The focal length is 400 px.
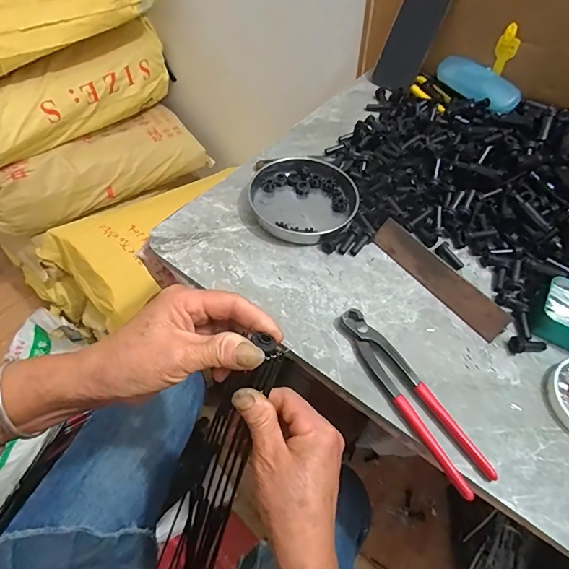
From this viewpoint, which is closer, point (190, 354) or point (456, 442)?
point (190, 354)

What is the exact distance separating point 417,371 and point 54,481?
42.1cm

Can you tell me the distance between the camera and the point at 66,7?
35.34 inches

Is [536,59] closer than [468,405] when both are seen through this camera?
No

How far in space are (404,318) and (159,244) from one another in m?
0.307

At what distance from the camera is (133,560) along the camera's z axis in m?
0.459

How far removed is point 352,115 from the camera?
0.700 meters

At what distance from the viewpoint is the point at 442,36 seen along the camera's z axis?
2.350ft

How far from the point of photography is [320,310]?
461 millimetres

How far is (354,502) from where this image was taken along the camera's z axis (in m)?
0.607

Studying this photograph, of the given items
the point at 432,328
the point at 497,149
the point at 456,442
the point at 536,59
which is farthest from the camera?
the point at 536,59

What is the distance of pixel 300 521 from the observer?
10.24 inches

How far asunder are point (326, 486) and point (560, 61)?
78.2 centimetres

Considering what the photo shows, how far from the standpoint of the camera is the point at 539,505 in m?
0.360

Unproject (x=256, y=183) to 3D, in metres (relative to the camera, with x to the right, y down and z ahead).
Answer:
(-0.039, -0.141, 0.561)

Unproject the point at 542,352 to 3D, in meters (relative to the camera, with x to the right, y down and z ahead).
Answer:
(0.285, 0.075, 0.446)

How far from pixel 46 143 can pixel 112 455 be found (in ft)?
2.843

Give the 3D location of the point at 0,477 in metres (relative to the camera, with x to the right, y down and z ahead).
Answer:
(-0.721, 0.490, 1.026)

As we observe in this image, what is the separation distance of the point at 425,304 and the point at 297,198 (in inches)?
8.93

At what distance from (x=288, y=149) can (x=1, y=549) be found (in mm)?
602

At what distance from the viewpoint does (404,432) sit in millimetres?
394

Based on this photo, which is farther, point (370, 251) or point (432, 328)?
point (370, 251)

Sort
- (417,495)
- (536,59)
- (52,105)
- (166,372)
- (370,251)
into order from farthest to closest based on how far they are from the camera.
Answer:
(417,495) → (52,105) → (536,59) → (370,251) → (166,372)
